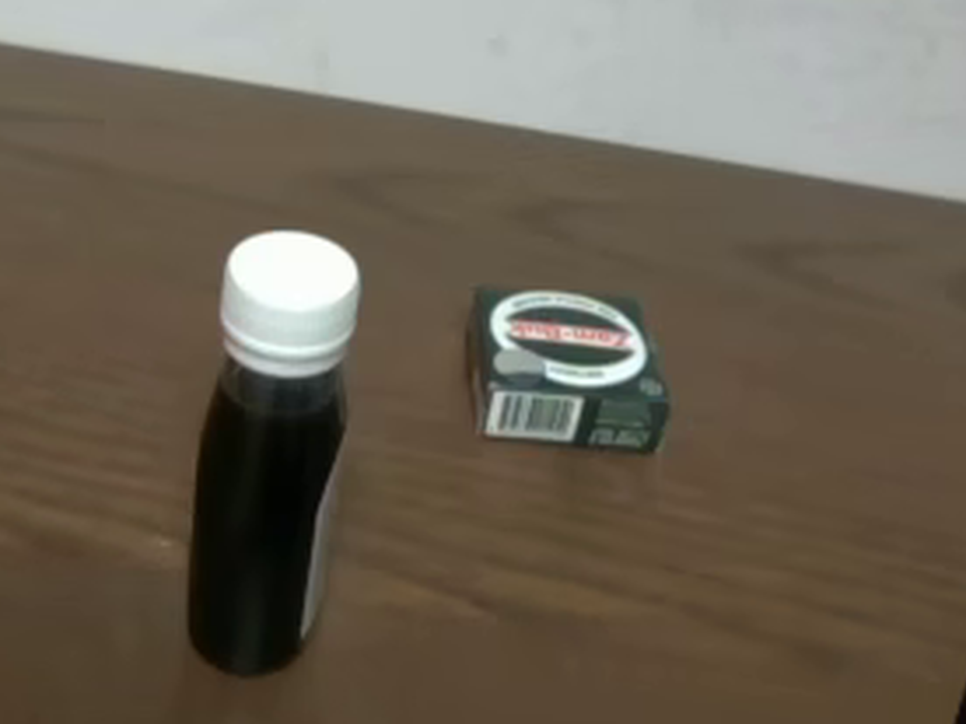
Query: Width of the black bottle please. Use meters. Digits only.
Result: 0.032
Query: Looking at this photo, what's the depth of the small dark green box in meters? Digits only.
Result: 0.386
